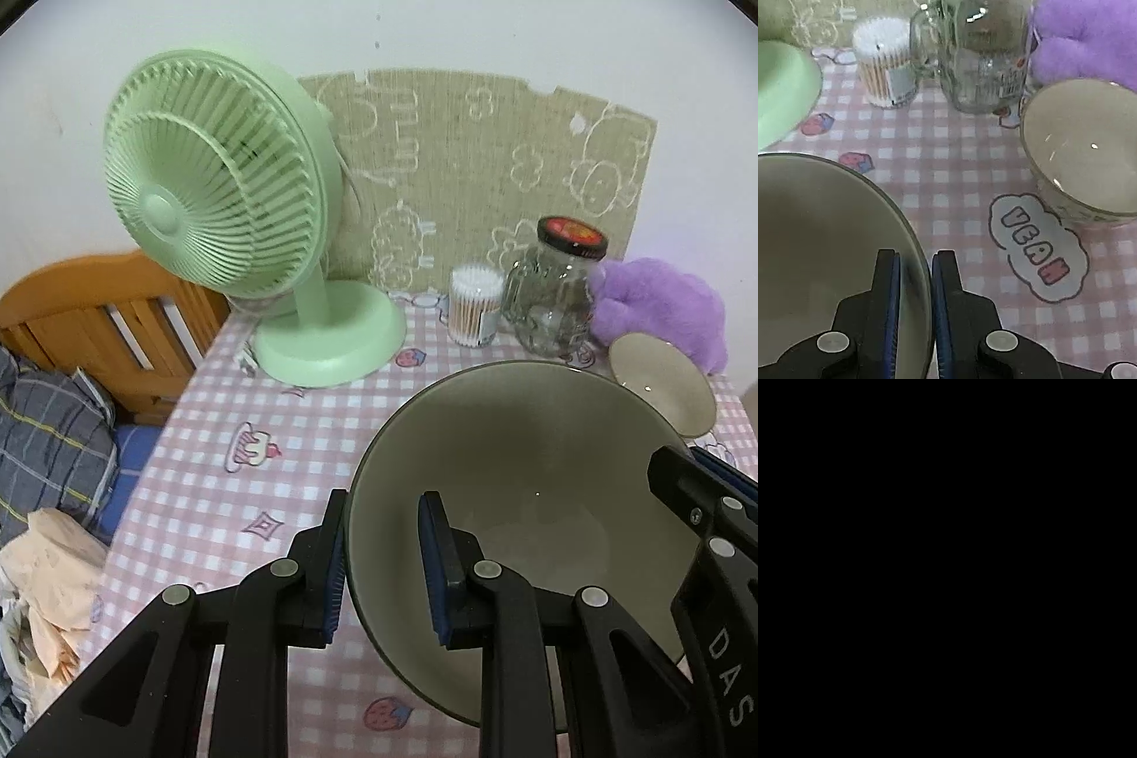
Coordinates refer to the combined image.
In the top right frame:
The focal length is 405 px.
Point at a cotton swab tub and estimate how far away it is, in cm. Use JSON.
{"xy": [882, 62], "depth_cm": 34.3}
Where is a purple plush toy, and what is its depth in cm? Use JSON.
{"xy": [1132, 53], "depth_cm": 31.3}
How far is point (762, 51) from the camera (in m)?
0.42
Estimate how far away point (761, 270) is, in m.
0.16
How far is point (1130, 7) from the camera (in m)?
0.31
